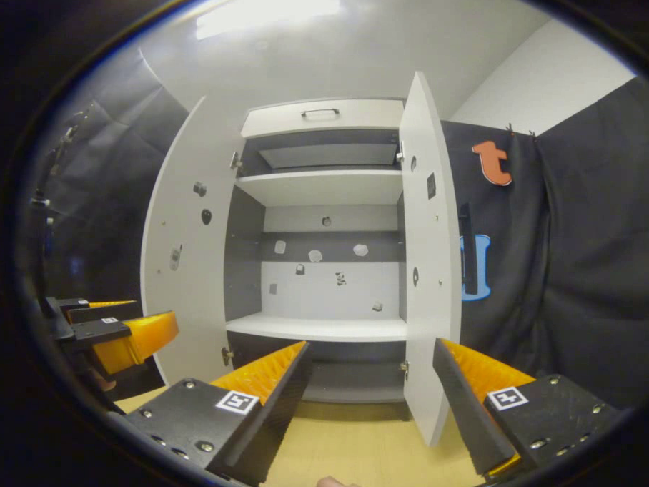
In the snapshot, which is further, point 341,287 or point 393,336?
point 341,287

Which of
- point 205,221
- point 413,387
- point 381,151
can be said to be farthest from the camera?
point 381,151

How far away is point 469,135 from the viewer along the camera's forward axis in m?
0.82

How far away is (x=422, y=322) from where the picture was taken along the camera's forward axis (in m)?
0.33

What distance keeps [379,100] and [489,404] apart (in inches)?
30.45

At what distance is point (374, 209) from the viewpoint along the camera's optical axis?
0.78 metres

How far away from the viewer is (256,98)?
5.512ft

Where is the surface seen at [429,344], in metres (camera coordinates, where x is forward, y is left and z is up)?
(0.289, -0.154, -0.176)

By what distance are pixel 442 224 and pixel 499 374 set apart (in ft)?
0.74

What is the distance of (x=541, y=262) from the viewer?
0.63m

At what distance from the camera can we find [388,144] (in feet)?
2.02

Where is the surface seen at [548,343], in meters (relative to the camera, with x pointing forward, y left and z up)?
(0.532, -0.949, -0.512)

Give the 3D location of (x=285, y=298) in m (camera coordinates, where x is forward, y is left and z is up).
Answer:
(0.801, 0.147, -0.223)

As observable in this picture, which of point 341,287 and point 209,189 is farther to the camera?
point 341,287

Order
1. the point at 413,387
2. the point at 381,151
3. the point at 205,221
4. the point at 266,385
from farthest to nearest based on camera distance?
the point at 381,151 > the point at 205,221 > the point at 413,387 > the point at 266,385

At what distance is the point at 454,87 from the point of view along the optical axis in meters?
1.30

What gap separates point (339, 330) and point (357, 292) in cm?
23.2

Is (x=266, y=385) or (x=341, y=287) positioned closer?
(x=266, y=385)

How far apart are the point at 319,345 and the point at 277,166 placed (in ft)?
2.56

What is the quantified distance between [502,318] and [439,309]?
774mm

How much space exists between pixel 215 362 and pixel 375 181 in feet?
2.21

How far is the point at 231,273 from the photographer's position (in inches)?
24.02

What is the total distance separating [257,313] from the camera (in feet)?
2.50
